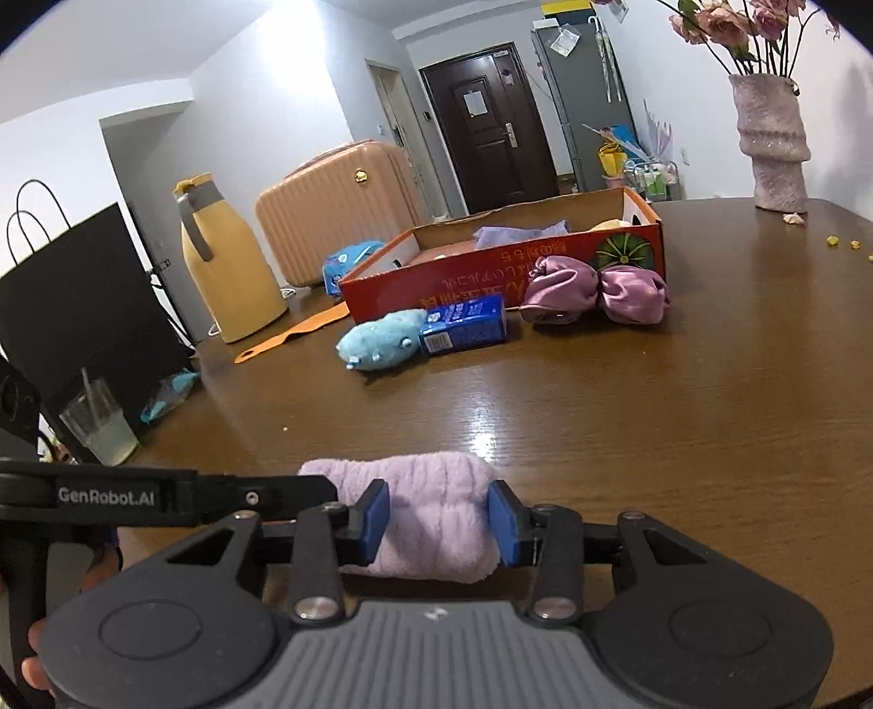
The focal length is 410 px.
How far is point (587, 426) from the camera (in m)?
0.22
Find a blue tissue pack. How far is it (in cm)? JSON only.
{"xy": [464, 326], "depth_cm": 33.3}
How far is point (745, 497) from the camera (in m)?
0.14
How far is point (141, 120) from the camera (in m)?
2.36
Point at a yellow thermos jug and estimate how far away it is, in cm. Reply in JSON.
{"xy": [228, 262], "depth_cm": 58.8}
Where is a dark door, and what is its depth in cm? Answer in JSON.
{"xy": [490, 120], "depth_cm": 387.6}
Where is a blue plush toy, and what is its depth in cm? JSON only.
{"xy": [379, 346], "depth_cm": 34.0}
